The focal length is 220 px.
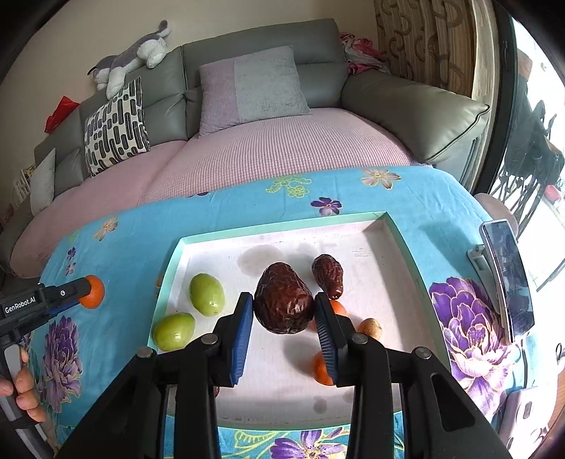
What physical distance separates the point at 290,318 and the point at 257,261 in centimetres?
17.1

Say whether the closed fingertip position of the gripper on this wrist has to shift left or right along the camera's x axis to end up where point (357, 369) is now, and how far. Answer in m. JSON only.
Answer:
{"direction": "right", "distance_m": 0.027}

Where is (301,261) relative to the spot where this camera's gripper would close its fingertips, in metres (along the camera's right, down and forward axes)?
(0.023, -0.014, 0.136)

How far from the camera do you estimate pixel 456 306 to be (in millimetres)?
182

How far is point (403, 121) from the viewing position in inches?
17.85

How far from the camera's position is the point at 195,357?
0.218ft

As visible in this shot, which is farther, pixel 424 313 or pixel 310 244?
pixel 310 244

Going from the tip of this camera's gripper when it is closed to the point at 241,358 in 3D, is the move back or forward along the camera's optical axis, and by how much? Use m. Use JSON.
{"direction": "back", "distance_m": 0.050}

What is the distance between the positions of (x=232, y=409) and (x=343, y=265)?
202 millimetres

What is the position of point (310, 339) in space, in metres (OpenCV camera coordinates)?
(0.029, 0.095, 0.199)

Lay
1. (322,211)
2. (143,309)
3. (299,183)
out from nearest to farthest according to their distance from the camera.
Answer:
(143,309), (322,211), (299,183)

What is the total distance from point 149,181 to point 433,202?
2.501 feet

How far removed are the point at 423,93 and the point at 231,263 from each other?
2.131 ft

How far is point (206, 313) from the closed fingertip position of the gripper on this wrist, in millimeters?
123

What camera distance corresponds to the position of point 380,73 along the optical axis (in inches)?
25.37

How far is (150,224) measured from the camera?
0.370 metres

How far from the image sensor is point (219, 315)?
229 mm

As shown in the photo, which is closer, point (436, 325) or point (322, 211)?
point (436, 325)

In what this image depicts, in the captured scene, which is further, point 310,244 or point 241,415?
point 310,244

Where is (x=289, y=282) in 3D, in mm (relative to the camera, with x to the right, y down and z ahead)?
(5, 22, 119)

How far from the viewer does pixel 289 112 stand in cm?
64.4

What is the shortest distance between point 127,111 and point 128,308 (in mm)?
906

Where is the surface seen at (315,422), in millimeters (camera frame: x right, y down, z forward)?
(31, 161, 143)

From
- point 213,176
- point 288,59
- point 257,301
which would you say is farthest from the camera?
point 288,59

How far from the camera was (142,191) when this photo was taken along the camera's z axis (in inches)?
21.77

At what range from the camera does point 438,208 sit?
29.1 centimetres

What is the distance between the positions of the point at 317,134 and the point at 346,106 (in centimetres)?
38.6
